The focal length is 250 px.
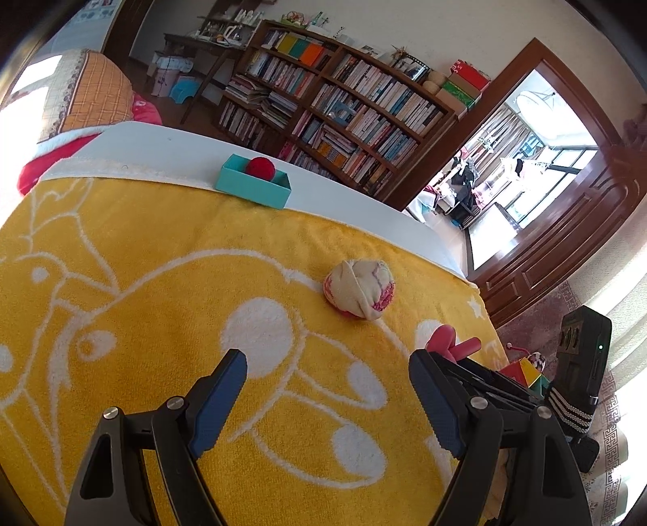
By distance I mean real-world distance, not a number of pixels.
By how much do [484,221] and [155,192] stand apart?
490.2cm

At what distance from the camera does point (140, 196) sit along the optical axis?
0.620ft

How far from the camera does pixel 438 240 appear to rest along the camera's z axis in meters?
0.586

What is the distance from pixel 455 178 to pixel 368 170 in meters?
3.229

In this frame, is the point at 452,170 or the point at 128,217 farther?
the point at 452,170

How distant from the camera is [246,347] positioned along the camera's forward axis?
0.169m

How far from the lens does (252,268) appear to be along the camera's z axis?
0.218 metres

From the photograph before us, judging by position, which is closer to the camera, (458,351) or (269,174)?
(458,351)

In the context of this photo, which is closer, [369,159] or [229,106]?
[369,159]

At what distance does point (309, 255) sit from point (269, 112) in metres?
1.796

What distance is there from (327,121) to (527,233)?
153.2 cm

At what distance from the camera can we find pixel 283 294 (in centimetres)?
21.8

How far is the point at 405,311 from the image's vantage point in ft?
0.992

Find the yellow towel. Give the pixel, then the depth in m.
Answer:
(162,283), 0.159 m

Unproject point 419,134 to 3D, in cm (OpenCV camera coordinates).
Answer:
(53.8, -87.1, 118.7)

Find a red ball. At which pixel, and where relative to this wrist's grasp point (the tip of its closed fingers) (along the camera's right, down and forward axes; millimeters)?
(261, 167), offset (-84, -184, 154)

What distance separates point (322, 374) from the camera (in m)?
0.188

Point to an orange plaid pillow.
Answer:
(93, 93)

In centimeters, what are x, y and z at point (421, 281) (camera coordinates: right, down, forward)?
(14.9, -0.5, 37.8)

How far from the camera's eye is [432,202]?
9.693 feet

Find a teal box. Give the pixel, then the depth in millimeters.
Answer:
[254,187], 255 millimeters
